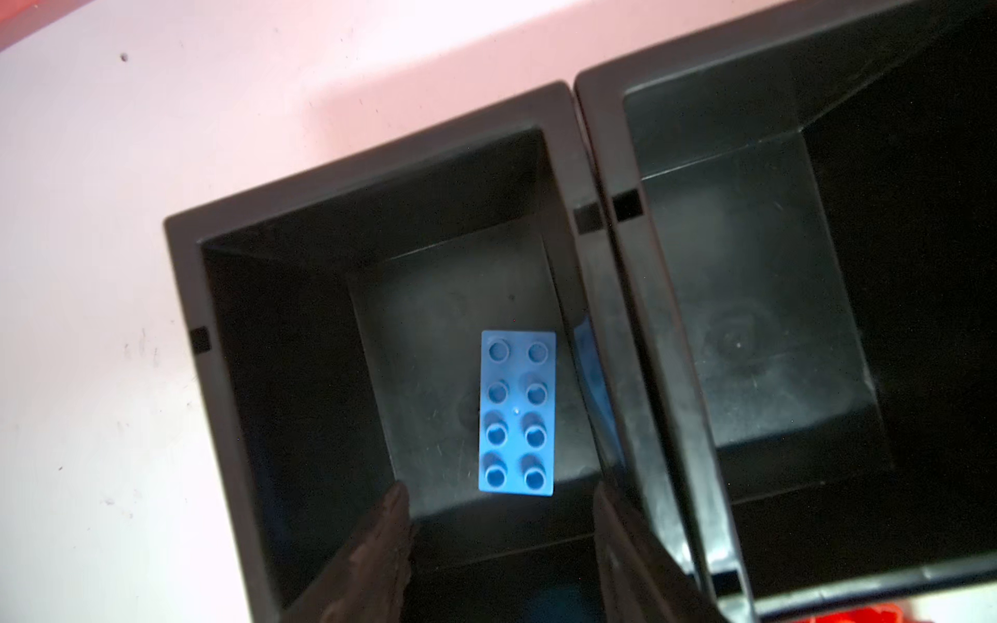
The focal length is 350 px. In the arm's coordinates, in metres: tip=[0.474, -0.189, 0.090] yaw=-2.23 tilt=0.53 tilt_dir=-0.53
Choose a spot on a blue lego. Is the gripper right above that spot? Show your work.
Blue lego: at (516, 412)
Spot straight below the gripper: (509, 440)
Offset right in the picture ≈ 0.003 m
Offset up in the picture ≈ 0.011 m
Picture right, in the arm's axes = (cos(yaw), sin(yaw)) = (cos(-2.23), sin(-2.23)) = (-0.612, -0.790)
Picture up, in the arm's axes = (-sin(yaw), cos(yaw)) = (0.790, -0.612)
Move = offset right · picture right + offset up · picture up = 0.003 · (-0.612, -0.790) + 0.011 · (0.790, -0.612) = (0.007, -0.009) m
Goal = tip + move = (0.474, -0.189) + (0.007, -0.009) = (0.481, -0.198) m
Distance to move = √(0.007² + (-0.009)²) = 0.011 m
Lined up (within 0.02 m)? 0.011 < 0.02, so yes
